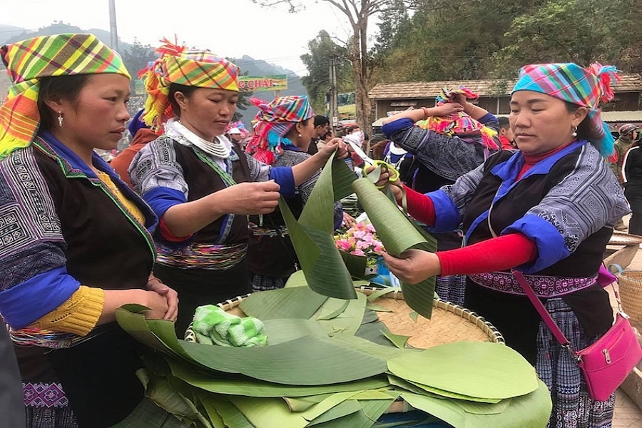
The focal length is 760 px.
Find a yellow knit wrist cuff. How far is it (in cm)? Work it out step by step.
Location: (75, 312)
Edge pixels: (29, 326), (104, 297)
Size in pixels = √((104 − 29)² + (326 − 297)²) = 80 px
True size ≈ 15.1 cm
Depth = focal length × true size / size in pixels = 760 × 15.1 / 80 = 143.4 cm
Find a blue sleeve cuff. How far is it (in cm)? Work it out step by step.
Location: (542, 241)
Edge pixels: (522, 217), (556, 262)
Size in pixels = √((556 − 522)² + (262 − 217)²) = 56 px
True size ≈ 12.4 cm
Depth = focal length × true size / size in pixels = 760 × 12.4 / 56 = 168.3 cm
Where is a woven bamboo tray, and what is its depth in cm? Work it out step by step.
Location: (421, 329)
Edge pixels: (220, 304), (500, 334)
Size in pixels = √((500 − 220)² + (334 − 304)²) = 282 px
True size ≈ 66.1 cm
Depth = focal length × true size / size in pixels = 760 × 66.1 / 282 = 178.1 cm
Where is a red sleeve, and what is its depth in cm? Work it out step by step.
Location: (488, 255)
Edge pixels: (441, 264), (536, 246)
Size in pixels = √((536 − 441)² + (264 − 246)²) = 97 px
True size ≈ 21.3 cm
Depth = focal length × true size / size in pixels = 760 × 21.3 / 97 = 166.9 cm
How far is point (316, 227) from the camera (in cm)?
169.3
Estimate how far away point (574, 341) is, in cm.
184.3
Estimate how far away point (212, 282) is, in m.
2.029
